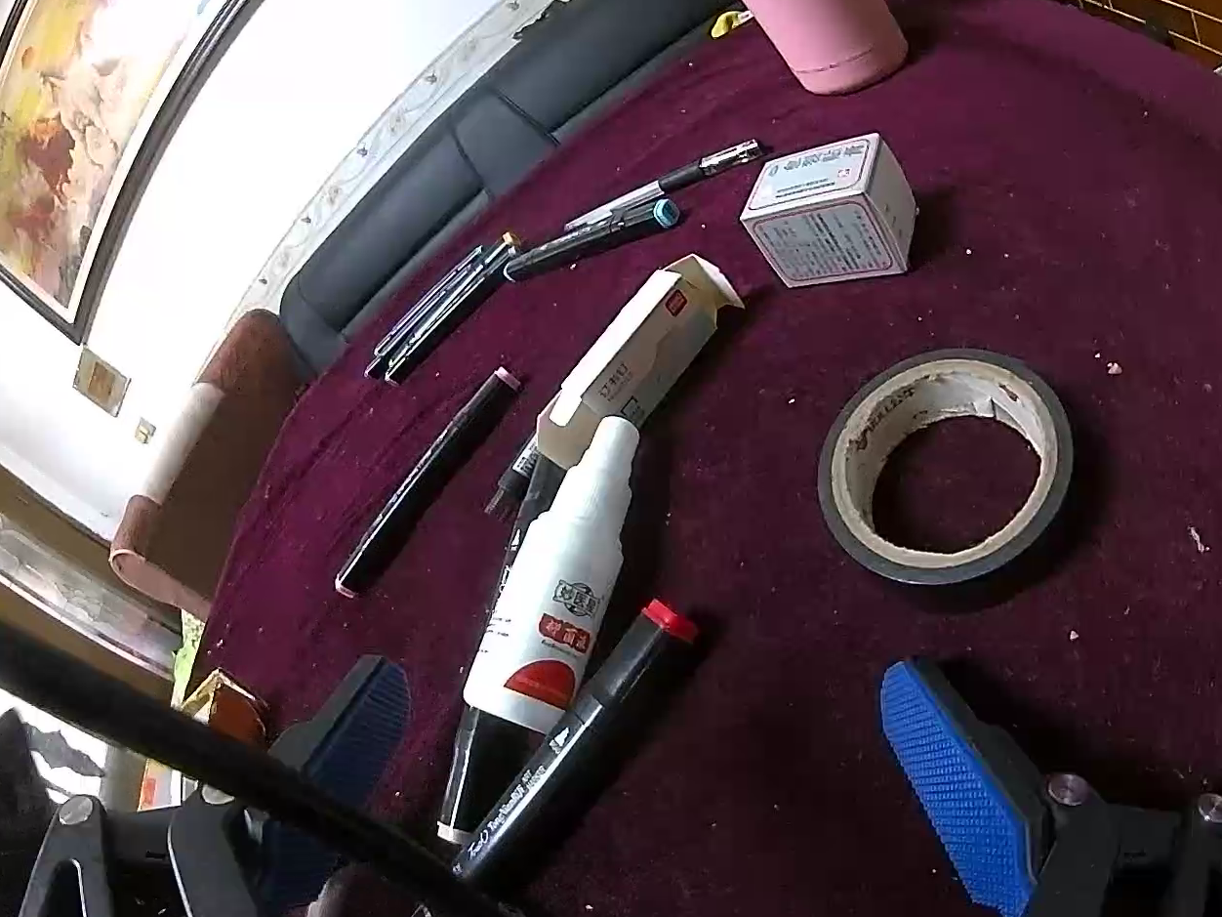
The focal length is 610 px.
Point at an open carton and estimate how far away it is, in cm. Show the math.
Position in the image: (641, 352)
Edge pixels: (552, 462), (715, 267)
Size in pixels = √((715 - 552)² + (462 - 267)²) = 254 px
Real size ≈ 8.7 cm
Distance = focal length × real size / size in pixels = 610 × 8.7 / 254 = 20.9 cm
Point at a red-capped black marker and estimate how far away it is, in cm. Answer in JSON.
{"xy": [592, 732], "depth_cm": 14.3}
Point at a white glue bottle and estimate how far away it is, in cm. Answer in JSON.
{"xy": [563, 576], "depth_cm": 16.2}
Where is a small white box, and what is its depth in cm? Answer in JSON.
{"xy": [832, 210], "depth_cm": 15.5}
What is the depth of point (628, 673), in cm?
14.5
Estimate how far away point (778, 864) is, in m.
0.106
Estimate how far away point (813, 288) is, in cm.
18.9
